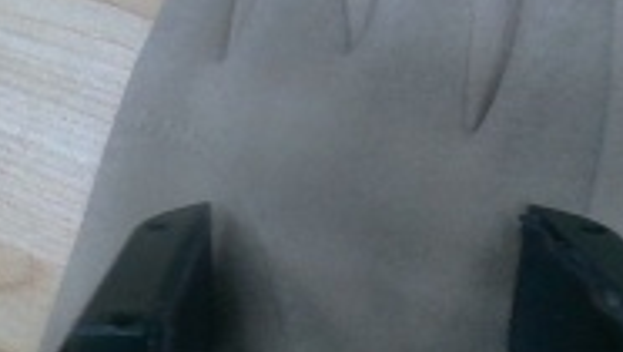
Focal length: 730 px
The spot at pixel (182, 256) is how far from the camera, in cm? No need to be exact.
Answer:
About 8 cm.
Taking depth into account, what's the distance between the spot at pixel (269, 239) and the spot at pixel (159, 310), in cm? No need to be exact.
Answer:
About 3 cm.
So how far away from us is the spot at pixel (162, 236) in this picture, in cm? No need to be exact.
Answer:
About 9 cm.
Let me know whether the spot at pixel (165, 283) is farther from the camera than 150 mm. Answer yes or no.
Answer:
No.
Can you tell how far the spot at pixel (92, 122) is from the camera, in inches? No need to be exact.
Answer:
About 5 in.
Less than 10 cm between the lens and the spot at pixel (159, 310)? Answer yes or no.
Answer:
Yes.
